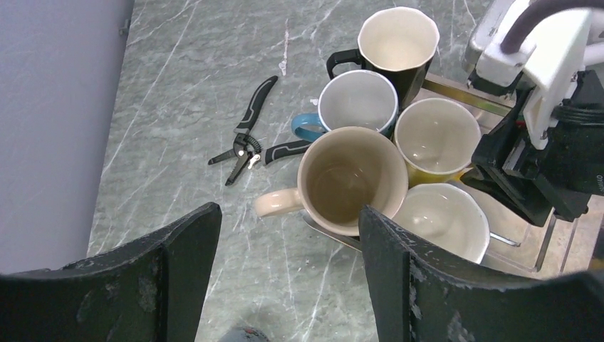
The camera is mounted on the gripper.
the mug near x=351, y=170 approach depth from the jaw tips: 15.5 centimeters.
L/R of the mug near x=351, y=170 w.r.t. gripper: Right.
